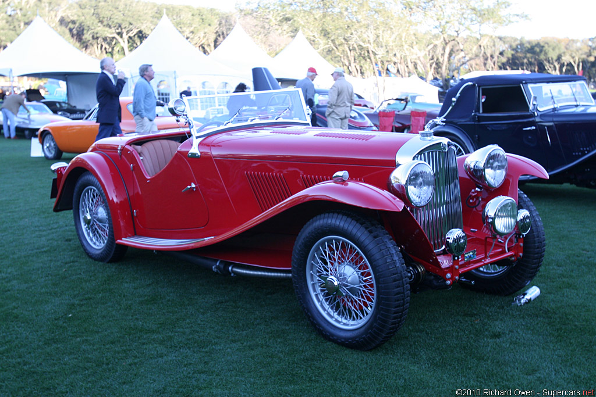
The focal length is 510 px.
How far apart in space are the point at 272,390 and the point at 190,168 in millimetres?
1851

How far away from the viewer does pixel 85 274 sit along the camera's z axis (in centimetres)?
421

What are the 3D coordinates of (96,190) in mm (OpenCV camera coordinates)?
(-1773, -67, 4516)

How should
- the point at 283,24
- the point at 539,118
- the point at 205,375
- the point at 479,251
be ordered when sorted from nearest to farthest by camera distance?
the point at 205,375 < the point at 479,251 < the point at 539,118 < the point at 283,24

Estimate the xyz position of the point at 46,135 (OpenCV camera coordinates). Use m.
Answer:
(-5.80, -1.45, 11.82)

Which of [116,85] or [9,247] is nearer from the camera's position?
[9,247]

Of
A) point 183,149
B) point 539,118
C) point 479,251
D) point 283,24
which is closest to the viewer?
point 479,251

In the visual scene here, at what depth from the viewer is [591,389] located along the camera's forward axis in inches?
95.2

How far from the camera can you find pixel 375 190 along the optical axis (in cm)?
272

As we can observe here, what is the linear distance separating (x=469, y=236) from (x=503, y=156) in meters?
0.56

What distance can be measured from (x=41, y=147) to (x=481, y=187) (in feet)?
35.4

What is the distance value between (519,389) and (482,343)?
462 millimetres

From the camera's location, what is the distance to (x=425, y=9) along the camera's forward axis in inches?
1192

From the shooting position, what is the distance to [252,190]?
3516 mm

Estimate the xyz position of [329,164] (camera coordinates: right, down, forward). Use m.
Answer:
(0.19, -0.21, 3.15)

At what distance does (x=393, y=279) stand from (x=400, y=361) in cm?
48

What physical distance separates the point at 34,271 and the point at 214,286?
1588 mm

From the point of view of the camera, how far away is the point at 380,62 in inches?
1415

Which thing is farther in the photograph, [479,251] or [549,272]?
[549,272]

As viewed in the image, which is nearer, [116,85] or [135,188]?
[135,188]

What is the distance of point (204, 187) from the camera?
372 centimetres

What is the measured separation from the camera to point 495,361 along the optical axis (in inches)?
106

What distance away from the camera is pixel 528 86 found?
22.7 feet
